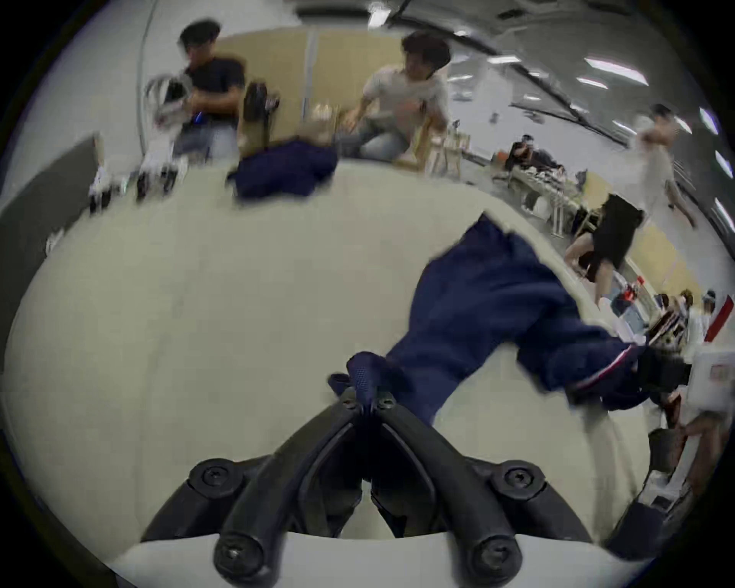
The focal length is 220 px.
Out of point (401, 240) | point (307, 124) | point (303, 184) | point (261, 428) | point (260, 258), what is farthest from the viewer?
point (307, 124)

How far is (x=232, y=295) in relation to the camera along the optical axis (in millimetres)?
196

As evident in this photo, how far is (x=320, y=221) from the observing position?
1.013 ft

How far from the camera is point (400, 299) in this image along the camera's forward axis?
23.0 centimetres

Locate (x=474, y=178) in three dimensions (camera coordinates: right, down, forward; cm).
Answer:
(165.7, -181.0, 279.6)

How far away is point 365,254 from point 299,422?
20.3 cm

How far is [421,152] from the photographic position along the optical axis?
108.5cm

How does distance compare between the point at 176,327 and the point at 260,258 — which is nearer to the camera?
the point at 176,327

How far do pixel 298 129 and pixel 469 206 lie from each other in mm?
1356

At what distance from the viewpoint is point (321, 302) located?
211 millimetres

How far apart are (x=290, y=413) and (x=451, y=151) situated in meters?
3.652

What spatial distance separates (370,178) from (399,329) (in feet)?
1.345

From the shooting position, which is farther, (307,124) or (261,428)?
(307,124)

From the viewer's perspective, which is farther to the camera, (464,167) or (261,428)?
(464,167)

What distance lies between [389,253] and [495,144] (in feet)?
26.807

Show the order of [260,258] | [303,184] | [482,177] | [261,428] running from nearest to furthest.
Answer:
1. [261,428]
2. [260,258]
3. [303,184]
4. [482,177]

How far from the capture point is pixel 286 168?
370mm

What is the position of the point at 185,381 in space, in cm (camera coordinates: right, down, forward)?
(-15.2, 7.2, 13.0)

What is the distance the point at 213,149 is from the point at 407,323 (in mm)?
1154

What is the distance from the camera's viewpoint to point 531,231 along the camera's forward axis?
507mm

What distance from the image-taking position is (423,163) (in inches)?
42.56

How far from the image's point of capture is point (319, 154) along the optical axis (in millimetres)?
421

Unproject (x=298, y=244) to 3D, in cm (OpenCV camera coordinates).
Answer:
(-8.9, -6.4, 26.4)
